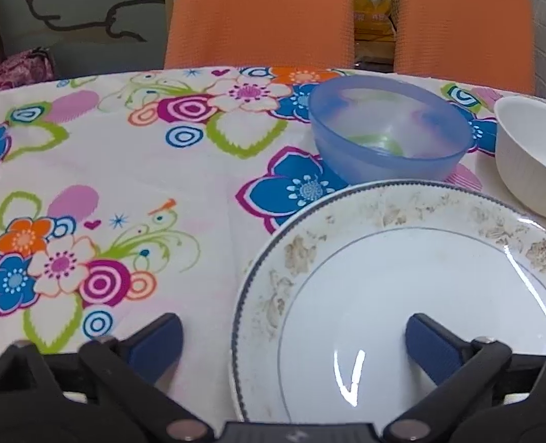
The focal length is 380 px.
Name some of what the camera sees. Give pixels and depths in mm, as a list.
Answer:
- big plate [432, 296]: 165 mm
- tablecloth [84, 193]: 218 mm
- blue bowl [385, 133]: 255 mm

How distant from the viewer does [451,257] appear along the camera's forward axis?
176 mm

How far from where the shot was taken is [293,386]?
5.15 inches

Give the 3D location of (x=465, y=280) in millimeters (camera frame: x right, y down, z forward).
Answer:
(95, 29, 168)

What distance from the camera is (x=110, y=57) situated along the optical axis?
4.056ft

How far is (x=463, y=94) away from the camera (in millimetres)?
337

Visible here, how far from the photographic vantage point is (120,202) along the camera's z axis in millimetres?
213

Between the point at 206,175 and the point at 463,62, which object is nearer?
the point at 206,175

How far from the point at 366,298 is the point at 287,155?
0.389 ft

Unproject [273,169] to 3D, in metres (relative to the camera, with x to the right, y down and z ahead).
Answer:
(0.000, -0.032, 0.236)

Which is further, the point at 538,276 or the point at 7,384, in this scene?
the point at 538,276

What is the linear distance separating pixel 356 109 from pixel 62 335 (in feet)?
0.730

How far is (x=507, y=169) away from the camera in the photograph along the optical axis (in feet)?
0.705

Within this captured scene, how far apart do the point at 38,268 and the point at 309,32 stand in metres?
0.660

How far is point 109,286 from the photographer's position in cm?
17.2

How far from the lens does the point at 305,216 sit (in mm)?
166

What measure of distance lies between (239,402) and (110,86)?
317 mm
